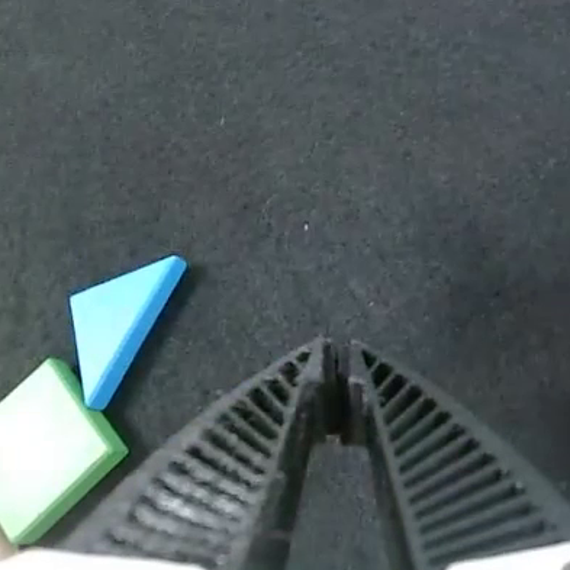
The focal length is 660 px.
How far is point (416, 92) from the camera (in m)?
0.199
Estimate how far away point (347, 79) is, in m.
0.205
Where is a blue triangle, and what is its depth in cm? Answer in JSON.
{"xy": [121, 319], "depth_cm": 18.5}
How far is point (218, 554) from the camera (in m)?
0.081
